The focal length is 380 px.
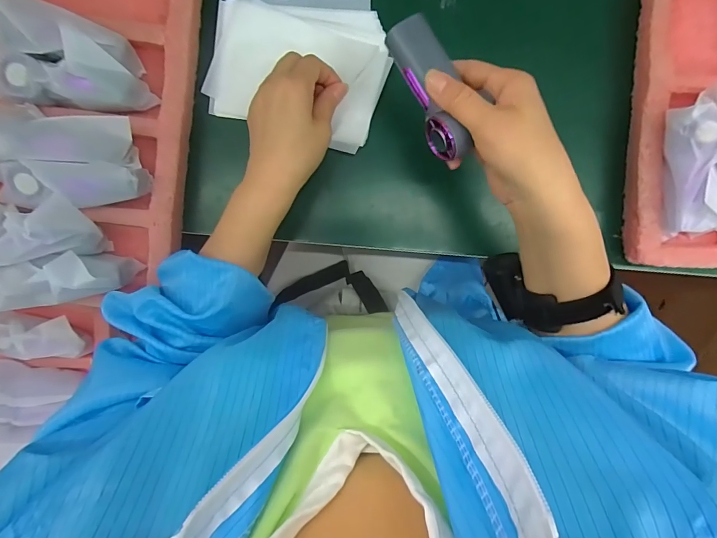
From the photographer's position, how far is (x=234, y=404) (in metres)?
0.227

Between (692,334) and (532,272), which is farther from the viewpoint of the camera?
(692,334)

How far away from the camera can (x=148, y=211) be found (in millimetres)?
356

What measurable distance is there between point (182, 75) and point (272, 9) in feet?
0.344

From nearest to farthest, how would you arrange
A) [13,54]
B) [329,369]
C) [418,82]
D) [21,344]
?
1. [329,369]
2. [418,82]
3. [13,54]
4. [21,344]

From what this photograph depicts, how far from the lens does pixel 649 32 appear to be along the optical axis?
1.136 feet

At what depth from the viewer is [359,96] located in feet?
1.174

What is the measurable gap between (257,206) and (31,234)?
184 millimetres

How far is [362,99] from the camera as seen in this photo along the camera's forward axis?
0.362 meters

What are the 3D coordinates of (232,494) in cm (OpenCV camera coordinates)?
(-5.6, 10.0, 16.9)

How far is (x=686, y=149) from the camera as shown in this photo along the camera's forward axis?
329mm

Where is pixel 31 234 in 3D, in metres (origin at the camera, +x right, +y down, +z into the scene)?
(-0.266, -0.028, 0.303)

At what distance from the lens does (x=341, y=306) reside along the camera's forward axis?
476 millimetres

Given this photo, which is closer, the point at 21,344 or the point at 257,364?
the point at 257,364

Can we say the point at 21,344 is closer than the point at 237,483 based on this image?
No

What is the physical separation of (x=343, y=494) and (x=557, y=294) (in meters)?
0.216

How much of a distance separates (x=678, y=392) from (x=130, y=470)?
0.303 metres

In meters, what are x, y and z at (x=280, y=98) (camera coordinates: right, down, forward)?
(-0.062, -0.135, 0.299)

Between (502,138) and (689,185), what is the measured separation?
208 mm

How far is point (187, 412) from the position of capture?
21.8 centimetres

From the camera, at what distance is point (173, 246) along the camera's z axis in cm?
36.4

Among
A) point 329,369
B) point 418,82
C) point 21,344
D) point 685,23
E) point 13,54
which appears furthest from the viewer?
point 21,344

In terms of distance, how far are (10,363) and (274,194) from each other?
1.536 ft
